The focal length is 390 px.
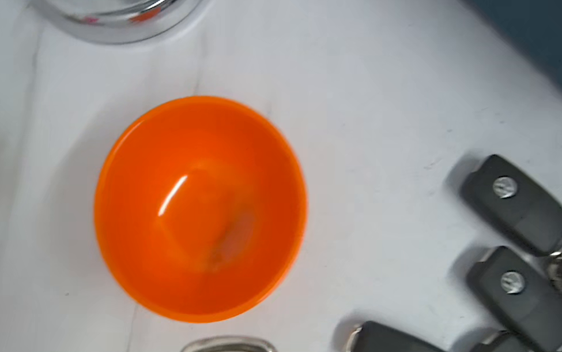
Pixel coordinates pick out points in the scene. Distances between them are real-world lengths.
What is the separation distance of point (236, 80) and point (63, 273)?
0.548 feet

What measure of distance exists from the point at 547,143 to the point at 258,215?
195 millimetres

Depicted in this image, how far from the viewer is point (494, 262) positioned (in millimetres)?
244

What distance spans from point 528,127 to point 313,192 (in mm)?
147

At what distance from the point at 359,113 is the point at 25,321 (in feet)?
0.83

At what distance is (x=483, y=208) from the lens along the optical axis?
255 millimetres

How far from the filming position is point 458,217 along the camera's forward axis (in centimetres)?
26.5

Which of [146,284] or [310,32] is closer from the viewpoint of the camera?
[146,284]

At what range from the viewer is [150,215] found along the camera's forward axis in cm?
22.6

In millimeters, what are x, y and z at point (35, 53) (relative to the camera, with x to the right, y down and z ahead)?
(-173, -80, 266)

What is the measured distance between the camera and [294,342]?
0.772 ft

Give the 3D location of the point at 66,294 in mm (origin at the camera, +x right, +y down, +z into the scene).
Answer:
(-139, 71, 229)

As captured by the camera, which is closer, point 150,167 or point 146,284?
point 146,284

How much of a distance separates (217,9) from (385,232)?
0.600ft

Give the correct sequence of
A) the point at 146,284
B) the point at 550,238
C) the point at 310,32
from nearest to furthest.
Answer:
the point at 146,284
the point at 550,238
the point at 310,32

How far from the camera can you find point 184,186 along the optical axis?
24.2 cm

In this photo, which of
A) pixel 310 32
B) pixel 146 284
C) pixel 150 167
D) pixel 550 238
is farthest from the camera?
pixel 310 32

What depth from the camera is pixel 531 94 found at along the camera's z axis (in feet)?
0.95

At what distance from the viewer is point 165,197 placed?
236 millimetres

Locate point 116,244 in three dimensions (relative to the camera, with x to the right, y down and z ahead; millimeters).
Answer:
(-86, 34, 192)

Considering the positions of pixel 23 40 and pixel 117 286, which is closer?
pixel 117 286

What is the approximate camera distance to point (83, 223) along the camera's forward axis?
24.1cm

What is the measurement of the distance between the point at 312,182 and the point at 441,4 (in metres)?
0.15
